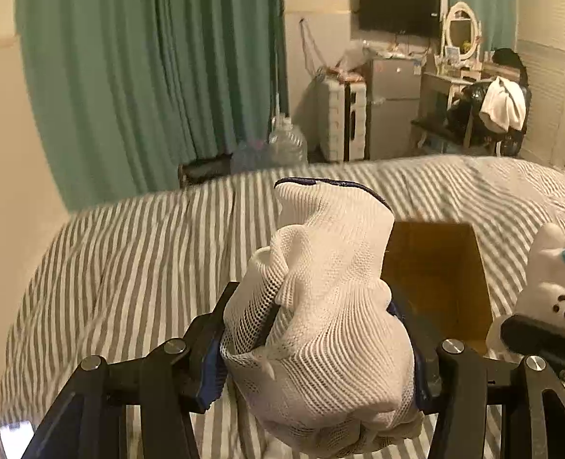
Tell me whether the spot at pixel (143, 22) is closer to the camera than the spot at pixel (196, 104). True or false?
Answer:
True
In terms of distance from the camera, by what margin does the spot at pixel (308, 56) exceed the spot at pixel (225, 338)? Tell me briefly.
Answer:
1.93 metres farther.
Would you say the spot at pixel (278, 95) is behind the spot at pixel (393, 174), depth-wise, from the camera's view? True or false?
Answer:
True
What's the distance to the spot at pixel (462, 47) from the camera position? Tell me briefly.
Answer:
1.89 metres, roughly.
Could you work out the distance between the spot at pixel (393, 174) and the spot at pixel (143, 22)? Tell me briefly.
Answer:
Looks like 1.77 metres.
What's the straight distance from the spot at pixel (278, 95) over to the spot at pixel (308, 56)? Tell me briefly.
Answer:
It comes to 0.40 metres.
